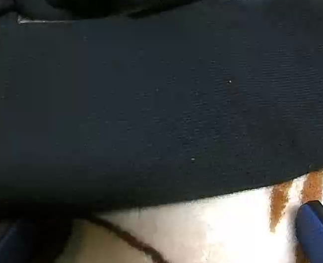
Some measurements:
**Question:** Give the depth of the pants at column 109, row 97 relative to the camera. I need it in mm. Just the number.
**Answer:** 123

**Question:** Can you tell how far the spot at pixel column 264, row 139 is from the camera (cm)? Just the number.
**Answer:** 11.5

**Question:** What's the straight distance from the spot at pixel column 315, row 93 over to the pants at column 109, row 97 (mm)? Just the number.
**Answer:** 90

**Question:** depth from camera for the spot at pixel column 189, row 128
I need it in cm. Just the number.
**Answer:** 11.6

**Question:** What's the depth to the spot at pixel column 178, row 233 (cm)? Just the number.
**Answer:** 10.2

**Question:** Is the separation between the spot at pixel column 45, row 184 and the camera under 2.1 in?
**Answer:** No.

